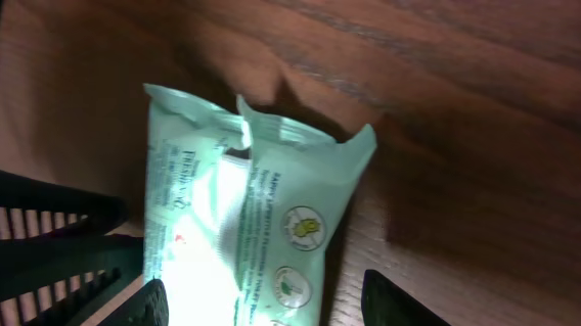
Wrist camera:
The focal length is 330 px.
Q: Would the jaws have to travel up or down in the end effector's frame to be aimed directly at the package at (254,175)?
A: up
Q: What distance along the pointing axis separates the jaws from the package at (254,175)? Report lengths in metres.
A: 0.025 m
